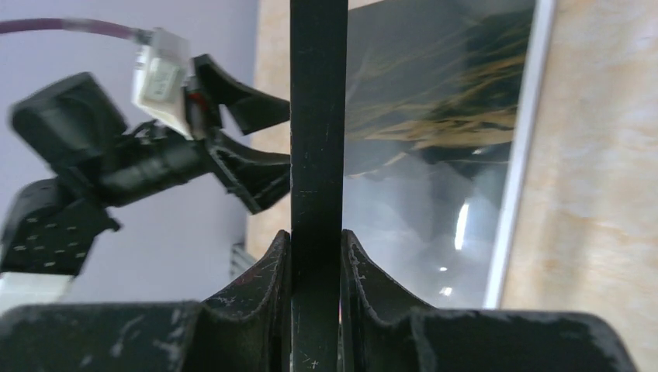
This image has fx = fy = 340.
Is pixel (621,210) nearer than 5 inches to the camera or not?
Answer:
no
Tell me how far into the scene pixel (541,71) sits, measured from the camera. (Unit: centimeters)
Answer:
30.9 centimeters
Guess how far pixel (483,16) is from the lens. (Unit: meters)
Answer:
0.344 meters
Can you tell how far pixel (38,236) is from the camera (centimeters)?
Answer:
27.0 centimeters
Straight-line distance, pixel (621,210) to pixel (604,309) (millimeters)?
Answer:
88 millimeters
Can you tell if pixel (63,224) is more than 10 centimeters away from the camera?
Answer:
yes
